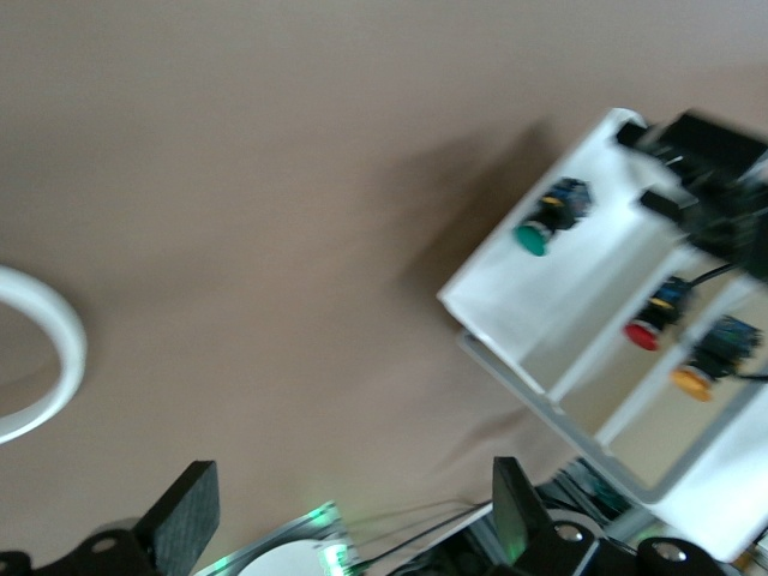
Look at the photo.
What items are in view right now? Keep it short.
White tray, push-button parts, white ring, cables, gripper fingers
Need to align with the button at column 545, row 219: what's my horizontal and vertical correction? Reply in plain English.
16.5 centimeters to the right and 10.9 centimeters up to line up with the button at column 545, row 219.
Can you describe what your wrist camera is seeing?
I see a plain brownish surface with a white divided tray holding coloured push-button parts, a white ring at the left edge, and dark gripper fingers at the bottom.
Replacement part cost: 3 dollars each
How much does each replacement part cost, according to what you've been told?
Each replacement part costs 3 dollars.
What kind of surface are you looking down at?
A plain, brownish-beige surface
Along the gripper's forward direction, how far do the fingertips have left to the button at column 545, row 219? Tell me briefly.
30.4 centimeters more.
